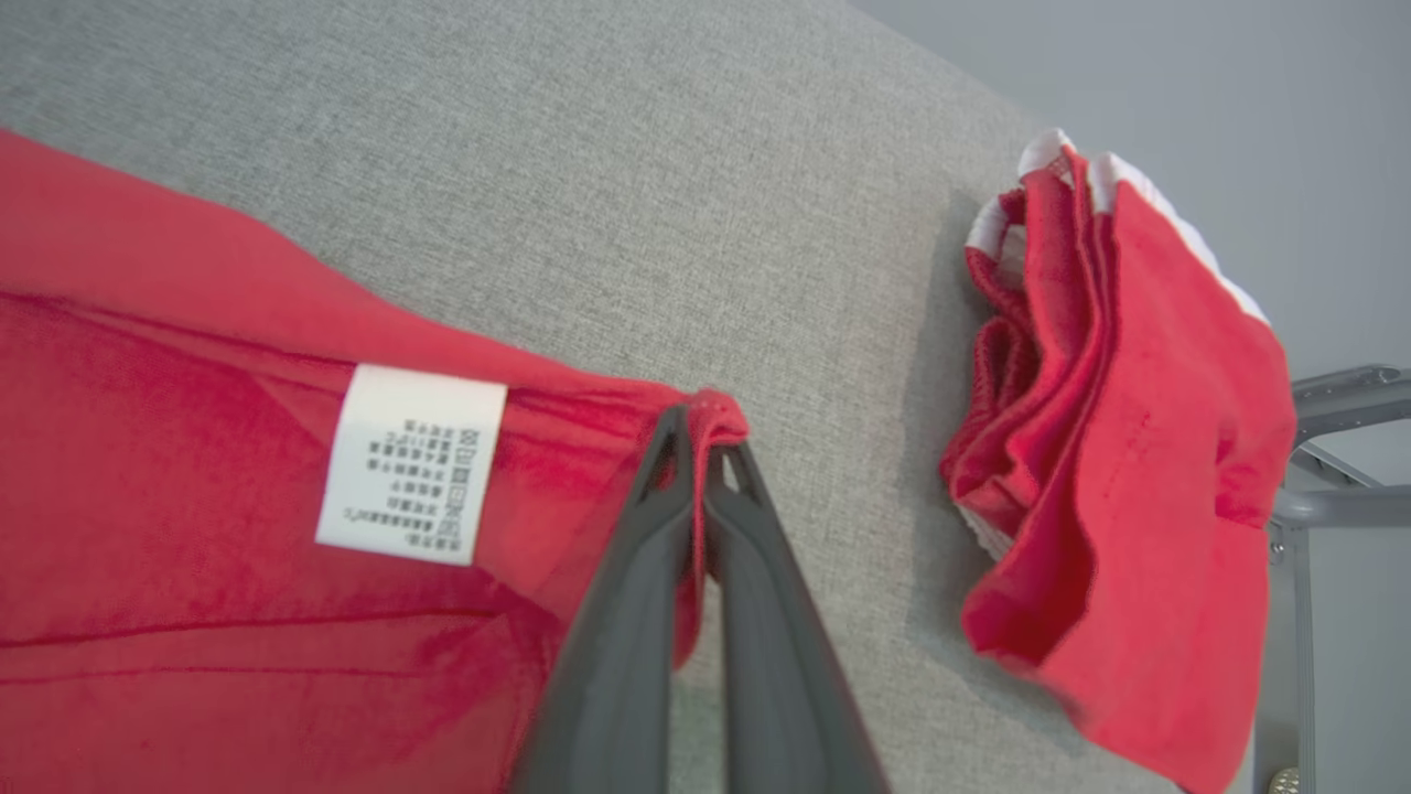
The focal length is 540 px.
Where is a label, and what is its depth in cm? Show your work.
Position in the image: (413, 463)
Opposite edges: (332, 449), (489, 478)
Span in pixels = sqrt((489 - 332)^2 + (478 - 449)^2) = 160 px
Actual span ≈ 2.5 cm
Distance = focal length * actual span / span in pixels = 540 * 2.5 / 160 = 8.4 cm
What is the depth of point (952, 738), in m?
0.152
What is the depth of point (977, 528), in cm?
15.6
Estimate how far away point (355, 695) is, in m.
0.099
